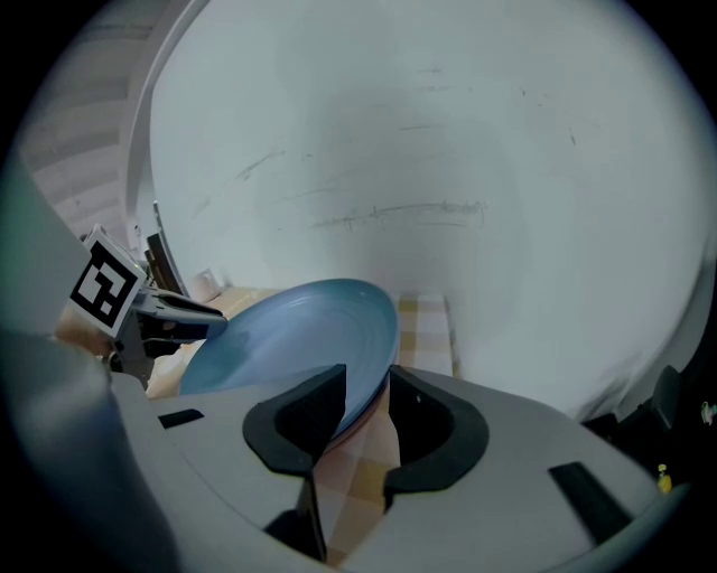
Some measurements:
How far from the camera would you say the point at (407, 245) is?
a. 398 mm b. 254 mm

b. 254 mm

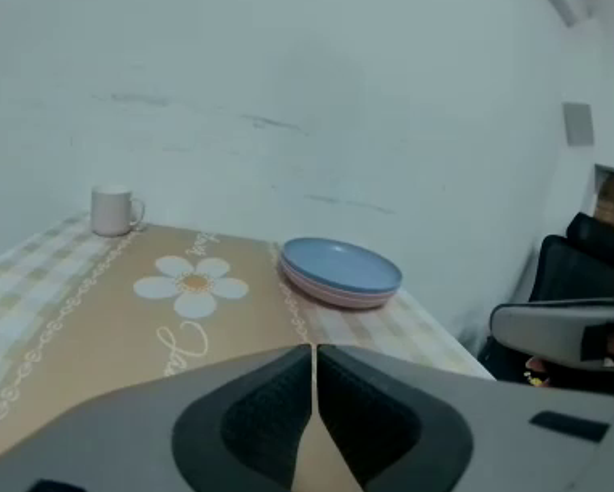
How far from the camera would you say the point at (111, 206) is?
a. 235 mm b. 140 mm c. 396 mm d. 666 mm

c. 396 mm

